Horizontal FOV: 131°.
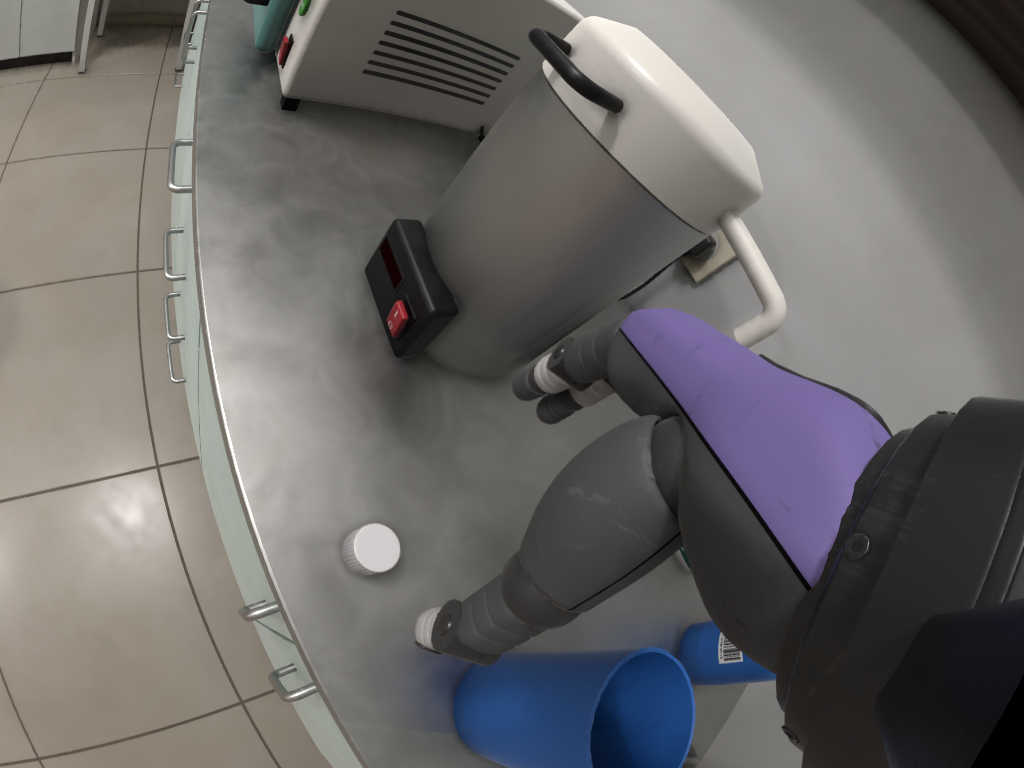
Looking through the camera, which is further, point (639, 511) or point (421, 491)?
point (421, 491)

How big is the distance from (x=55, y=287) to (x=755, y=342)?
1.559m

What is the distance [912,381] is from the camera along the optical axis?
1.285 feet

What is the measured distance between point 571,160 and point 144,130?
6.174 feet

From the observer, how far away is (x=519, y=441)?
1.382 ft

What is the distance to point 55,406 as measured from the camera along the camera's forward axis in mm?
698

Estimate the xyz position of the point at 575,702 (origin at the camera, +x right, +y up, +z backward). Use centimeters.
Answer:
(3.3, -16.7, -19.1)

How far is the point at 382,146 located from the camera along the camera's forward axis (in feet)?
1.629

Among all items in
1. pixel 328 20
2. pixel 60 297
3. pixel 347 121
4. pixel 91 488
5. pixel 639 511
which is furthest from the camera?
pixel 60 297

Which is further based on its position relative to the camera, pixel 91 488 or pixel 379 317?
pixel 91 488

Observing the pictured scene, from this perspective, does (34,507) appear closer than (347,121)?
No

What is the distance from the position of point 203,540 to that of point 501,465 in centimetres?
90.4

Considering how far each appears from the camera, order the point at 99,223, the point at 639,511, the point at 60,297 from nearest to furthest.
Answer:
the point at 639,511 → the point at 60,297 → the point at 99,223

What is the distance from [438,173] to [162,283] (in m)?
1.043

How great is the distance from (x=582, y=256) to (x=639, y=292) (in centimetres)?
40.8

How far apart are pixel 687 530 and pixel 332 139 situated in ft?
1.807

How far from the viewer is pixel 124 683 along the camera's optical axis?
55.9 centimetres

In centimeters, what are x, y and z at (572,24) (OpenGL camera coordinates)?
(8.0, 47.5, -45.4)

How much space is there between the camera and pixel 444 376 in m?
0.402

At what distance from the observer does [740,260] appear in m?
0.255

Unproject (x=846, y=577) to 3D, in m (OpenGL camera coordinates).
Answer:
(0.038, -0.022, -0.038)

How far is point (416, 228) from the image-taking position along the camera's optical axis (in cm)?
35.3

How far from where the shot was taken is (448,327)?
369 mm
